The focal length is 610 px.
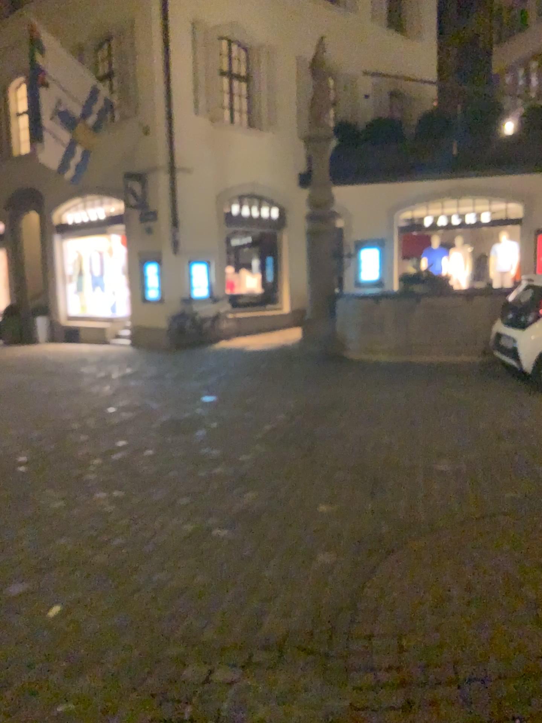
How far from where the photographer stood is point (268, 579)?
3.07 metres

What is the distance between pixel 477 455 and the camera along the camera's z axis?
492cm

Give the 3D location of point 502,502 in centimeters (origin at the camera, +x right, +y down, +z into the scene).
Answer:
(150, 96, 393)

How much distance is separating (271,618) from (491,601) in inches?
39.5

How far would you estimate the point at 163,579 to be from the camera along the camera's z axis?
308 cm

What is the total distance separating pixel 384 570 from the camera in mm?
3121

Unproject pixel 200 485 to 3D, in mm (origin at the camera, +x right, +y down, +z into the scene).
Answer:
(-499, 950, 4387)

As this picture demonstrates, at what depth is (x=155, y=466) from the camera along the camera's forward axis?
4.82 m

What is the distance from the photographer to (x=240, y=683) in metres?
2.32

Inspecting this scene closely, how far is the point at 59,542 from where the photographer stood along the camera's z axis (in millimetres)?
3537

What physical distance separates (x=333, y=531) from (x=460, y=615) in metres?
1.04

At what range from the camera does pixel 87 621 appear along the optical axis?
2.73 meters

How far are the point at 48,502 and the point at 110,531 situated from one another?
0.74 metres

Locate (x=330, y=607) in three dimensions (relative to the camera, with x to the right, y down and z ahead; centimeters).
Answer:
(28, 117, 281)

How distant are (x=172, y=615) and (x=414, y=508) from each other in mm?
1795

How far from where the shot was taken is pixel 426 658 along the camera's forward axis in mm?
2426
